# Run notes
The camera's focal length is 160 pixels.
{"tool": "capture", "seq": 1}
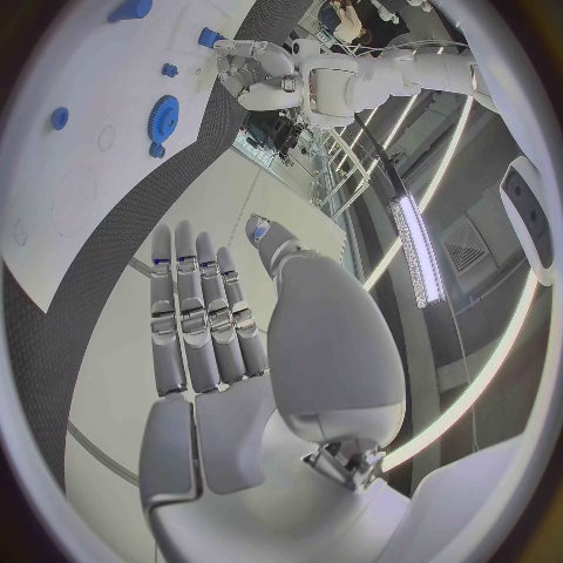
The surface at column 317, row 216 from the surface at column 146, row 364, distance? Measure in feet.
About 5.0 feet apart.
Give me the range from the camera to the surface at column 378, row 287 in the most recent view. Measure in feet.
Maybe 6.3 feet.
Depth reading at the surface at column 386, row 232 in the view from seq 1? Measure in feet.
Depth: 6.6 feet.
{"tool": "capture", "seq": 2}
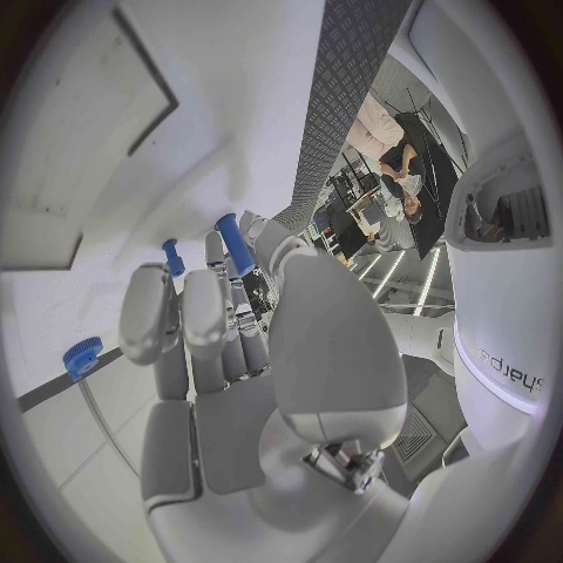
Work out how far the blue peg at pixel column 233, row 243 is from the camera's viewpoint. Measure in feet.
Maybe 0.4 feet.
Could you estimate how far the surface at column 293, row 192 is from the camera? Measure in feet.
Estimated at 0.7 feet.
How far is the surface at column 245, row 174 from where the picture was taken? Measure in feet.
That's 0.3 feet.
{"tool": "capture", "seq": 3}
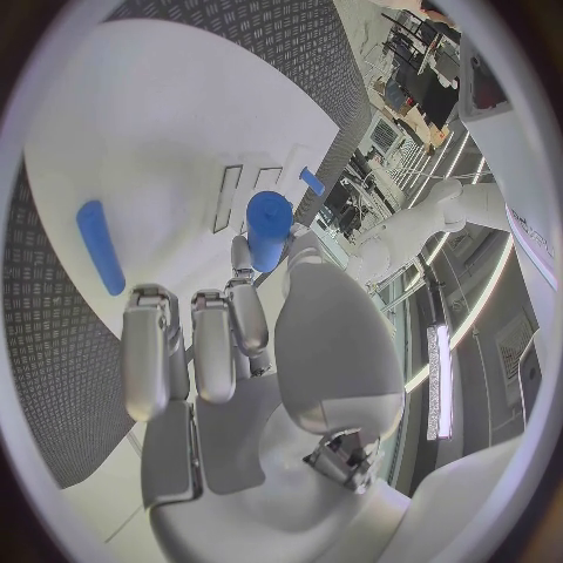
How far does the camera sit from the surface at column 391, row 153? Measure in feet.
I'd say 6.0 feet.
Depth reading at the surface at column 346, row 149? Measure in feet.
Looks like 1.3 feet.
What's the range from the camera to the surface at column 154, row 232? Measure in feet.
The surface at column 154, row 232 sits about 0.3 feet away.
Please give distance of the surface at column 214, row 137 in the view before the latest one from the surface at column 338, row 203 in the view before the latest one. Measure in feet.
Around 9.3 feet.
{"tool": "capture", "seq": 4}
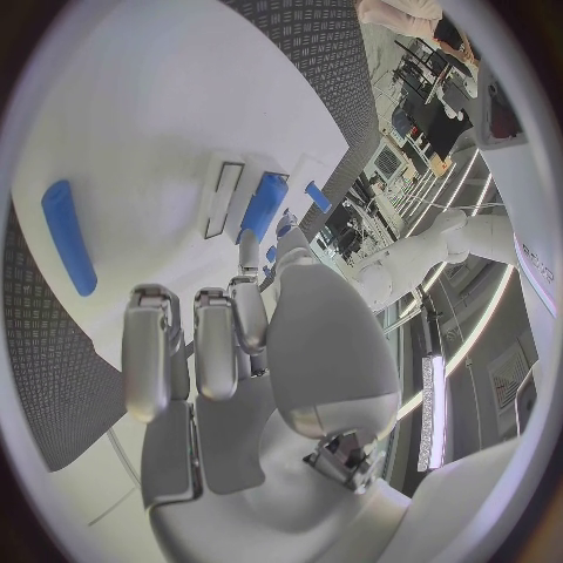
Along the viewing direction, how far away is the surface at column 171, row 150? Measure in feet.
0.2 feet or so.
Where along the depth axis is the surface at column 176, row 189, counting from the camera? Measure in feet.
0.3 feet from the camera.
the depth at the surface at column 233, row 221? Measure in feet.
Approximately 0.4 feet.
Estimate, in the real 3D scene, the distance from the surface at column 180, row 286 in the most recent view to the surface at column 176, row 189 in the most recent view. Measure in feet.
About 0.3 feet, straight-line.
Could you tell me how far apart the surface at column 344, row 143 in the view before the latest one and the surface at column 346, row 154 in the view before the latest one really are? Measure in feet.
0.4 feet or so.
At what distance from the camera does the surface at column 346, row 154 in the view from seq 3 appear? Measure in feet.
Somewhere near 1.4 feet.
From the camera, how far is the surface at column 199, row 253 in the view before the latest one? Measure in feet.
The surface at column 199, row 253 in the view before the latest one sits about 0.5 feet away.
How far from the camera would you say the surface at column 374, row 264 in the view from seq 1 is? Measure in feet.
Estimated at 6.7 feet.
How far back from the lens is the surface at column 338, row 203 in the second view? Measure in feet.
8.1 feet.
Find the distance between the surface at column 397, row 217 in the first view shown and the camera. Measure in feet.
I'd say 1.7 feet.
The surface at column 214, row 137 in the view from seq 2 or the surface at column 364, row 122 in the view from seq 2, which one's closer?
The surface at column 214, row 137 in the view from seq 2 sits closer.
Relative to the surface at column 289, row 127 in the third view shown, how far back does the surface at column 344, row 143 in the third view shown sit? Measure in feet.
Estimated 0.6 feet.
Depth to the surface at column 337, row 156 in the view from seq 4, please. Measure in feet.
0.8 feet or so.
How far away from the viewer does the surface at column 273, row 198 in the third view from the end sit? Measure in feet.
Close to 0.6 feet.
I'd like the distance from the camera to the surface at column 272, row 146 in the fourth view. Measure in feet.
The camera is 0.4 feet from the surface at column 272, row 146 in the fourth view.
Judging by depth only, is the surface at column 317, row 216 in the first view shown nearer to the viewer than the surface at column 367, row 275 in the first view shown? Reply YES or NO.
YES
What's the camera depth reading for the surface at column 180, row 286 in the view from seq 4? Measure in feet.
It's about 0.5 feet away.
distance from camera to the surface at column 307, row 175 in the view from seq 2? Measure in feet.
It's about 0.6 feet away.
